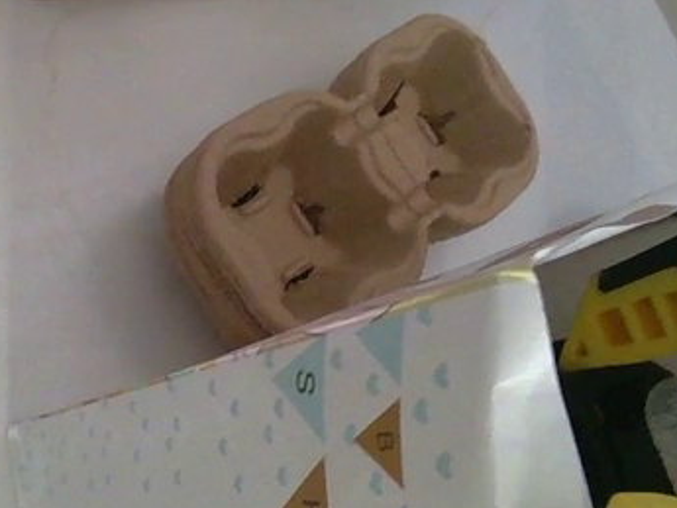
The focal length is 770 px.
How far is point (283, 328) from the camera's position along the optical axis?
0.31 m

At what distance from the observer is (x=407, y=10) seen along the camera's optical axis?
0.51 meters

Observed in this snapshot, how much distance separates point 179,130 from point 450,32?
153 mm

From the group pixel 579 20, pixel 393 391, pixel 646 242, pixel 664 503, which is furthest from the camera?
pixel 579 20

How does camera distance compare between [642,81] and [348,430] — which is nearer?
[348,430]

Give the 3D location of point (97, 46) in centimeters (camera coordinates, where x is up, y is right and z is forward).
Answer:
(10.4, -12.0, 37.4)

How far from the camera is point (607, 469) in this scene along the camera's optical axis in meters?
0.22

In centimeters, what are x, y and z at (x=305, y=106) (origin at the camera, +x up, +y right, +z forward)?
(6.5, -1.5, 34.3)

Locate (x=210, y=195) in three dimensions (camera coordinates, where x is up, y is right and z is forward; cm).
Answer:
(2.3, -5.1, 30.1)

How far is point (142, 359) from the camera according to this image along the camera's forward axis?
345mm

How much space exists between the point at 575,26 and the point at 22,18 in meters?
0.43

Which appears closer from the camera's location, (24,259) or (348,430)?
(348,430)

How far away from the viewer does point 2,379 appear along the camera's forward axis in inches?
12.09

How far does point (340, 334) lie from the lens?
122mm

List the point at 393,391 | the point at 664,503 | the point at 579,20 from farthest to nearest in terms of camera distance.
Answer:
the point at 579,20, the point at 393,391, the point at 664,503

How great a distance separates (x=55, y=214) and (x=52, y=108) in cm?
5.3

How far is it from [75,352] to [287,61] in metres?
0.21

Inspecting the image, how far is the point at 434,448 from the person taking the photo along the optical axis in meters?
0.10

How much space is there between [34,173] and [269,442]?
246 millimetres

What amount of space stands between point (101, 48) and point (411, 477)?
12.76 inches

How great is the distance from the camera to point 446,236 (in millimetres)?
390

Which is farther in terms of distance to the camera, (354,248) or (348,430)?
(354,248)

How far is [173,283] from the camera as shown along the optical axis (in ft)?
1.19
